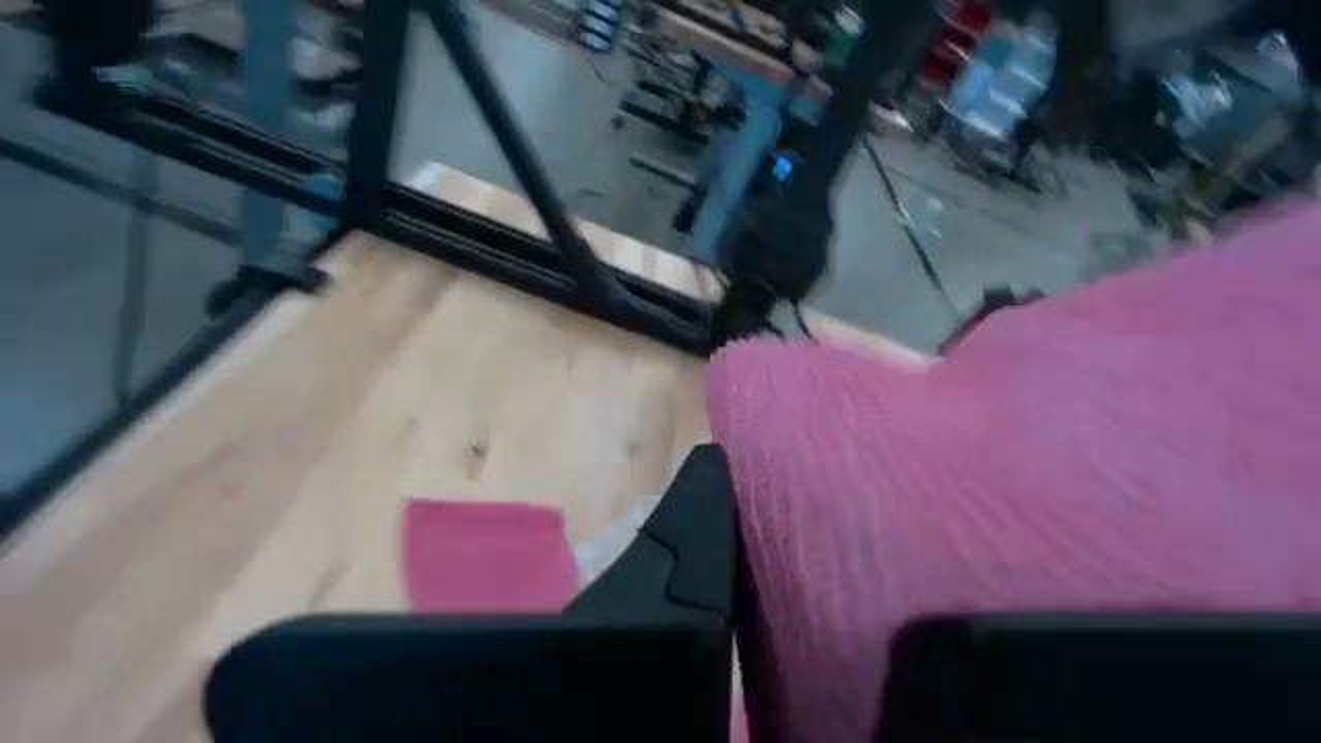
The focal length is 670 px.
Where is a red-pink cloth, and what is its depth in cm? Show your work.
Location: (488, 554)
Edges: (402, 555), (575, 563)
Span in pixels = √((575 − 402)² + (563 − 555)²) = 173 px
Actual span ≈ 10.1 cm
Distance = focal length × actual span ÷ span in pixels = 670 × 10.1 ÷ 173 = 39.1 cm
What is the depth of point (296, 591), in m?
0.34
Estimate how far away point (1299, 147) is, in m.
3.05
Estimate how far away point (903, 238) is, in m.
3.57
